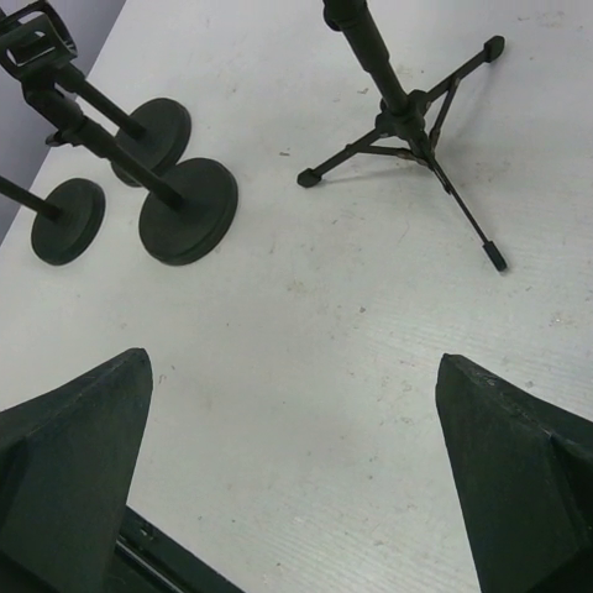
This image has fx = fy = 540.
Would the NumPy slice img[:, :img.shape[1] // 2] include the round-base stand at (182, 234)? Format: JSON Answer: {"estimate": "yes"}
Measured horizontally, which side edge of the photo is a longer distance from the round-base stand at (182, 234): left or right? Format: JSON Answer: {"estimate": "right"}
